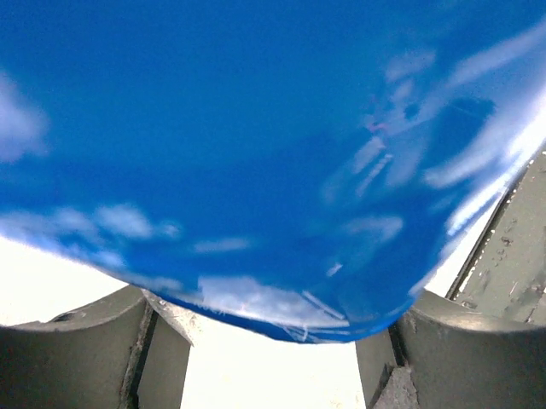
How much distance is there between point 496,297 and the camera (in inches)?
12.24

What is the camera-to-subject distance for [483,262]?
317 mm

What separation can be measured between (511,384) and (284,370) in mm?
330

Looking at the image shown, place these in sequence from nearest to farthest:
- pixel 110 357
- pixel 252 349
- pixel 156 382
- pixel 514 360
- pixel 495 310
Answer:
1. pixel 514 360
2. pixel 110 357
3. pixel 156 382
4. pixel 495 310
5. pixel 252 349

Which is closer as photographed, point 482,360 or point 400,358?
point 482,360

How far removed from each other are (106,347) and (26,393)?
0.021 metres

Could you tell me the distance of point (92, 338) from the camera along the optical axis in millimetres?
63

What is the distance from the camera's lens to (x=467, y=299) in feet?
1.037

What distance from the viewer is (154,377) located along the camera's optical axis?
0.299ft

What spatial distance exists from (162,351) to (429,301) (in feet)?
0.242

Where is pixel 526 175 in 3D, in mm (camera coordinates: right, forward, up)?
(240, 318, 30)

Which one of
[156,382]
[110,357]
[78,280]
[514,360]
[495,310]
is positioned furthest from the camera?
[78,280]

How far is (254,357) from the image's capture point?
1.152 ft

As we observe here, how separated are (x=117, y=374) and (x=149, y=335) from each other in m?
0.014

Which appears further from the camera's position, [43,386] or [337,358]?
[337,358]

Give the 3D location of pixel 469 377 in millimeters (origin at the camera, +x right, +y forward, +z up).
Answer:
(34, 58, -30)

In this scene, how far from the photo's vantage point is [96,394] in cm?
6.6

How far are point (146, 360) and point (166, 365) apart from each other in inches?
0.63

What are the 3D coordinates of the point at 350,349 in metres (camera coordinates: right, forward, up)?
(0.072, 0.331, -0.143)

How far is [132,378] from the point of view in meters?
0.083

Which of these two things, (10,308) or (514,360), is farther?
(10,308)

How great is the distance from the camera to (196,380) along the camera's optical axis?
361 mm

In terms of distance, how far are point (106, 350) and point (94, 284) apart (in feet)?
1.264
